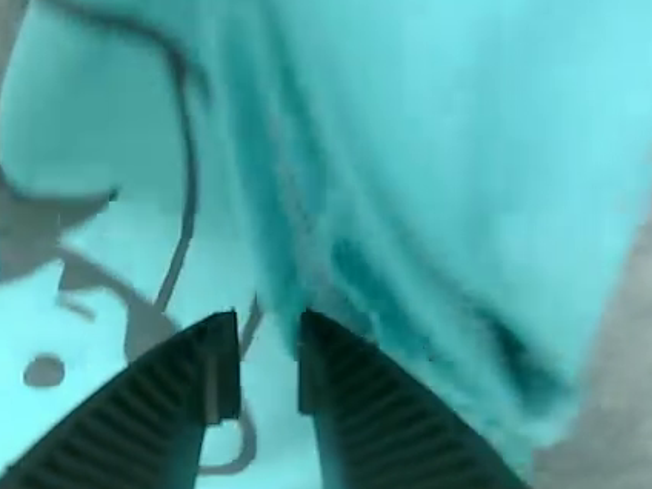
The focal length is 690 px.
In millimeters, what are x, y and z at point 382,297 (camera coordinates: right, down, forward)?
(11, 11, 143)

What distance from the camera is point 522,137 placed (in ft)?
0.435

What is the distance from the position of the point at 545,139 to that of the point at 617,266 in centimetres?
3.7

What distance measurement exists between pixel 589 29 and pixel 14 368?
5.67 inches

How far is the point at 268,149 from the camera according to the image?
13.6 centimetres

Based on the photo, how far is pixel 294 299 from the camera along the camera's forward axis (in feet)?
0.475

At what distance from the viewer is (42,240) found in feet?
0.498

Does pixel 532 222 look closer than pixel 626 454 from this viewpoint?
Yes

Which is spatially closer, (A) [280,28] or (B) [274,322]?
(A) [280,28]

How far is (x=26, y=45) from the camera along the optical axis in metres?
0.137

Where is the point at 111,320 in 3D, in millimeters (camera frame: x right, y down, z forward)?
(-50, 18, 158)

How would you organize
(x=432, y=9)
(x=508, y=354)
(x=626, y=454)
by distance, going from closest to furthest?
(x=432, y=9)
(x=508, y=354)
(x=626, y=454)

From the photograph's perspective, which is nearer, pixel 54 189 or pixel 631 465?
pixel 54 189

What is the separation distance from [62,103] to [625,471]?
15.4cm

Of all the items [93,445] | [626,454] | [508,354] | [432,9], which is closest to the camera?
[93,445]

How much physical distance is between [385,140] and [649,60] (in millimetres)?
52

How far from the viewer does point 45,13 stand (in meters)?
0.135

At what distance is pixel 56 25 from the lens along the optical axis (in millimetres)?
136

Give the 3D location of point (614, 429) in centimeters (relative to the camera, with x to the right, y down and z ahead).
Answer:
(6.7, 4.3, 16.9)

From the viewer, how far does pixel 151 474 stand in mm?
93

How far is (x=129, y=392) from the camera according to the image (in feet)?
0.349

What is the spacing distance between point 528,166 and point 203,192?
0.066 meters

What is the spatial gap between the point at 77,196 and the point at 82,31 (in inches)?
1.38
